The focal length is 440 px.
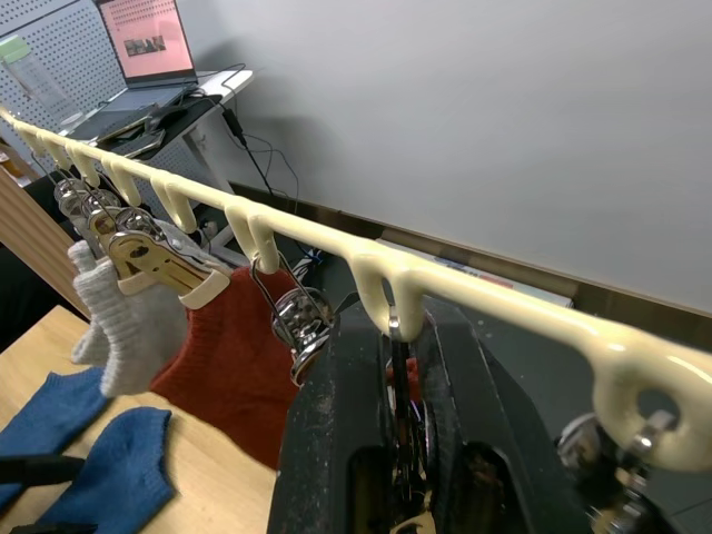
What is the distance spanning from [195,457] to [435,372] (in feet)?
1.201

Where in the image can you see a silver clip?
(395, 384)

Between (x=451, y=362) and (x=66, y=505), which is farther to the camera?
(x=66, y=505)

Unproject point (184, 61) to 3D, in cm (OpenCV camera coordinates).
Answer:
(-46.1, -54.1, 114.9)

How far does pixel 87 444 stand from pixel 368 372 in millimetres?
457

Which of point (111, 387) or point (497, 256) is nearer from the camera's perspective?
point (111, 387)

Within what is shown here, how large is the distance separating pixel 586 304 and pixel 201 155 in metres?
1.083

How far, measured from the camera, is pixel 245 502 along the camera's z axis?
0.331 m

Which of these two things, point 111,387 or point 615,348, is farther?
point 111,387

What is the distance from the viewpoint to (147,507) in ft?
1.127

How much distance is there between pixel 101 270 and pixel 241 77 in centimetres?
104.6

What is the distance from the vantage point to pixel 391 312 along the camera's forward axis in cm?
8.0

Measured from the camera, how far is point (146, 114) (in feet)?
3.565

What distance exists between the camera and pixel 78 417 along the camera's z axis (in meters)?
0.425

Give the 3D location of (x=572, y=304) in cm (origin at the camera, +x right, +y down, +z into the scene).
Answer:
(58.1, 10.7, 116.6)

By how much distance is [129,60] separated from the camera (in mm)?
1265

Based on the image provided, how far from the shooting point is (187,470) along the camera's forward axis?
14.27 inches

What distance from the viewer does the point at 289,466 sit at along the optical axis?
0.059m
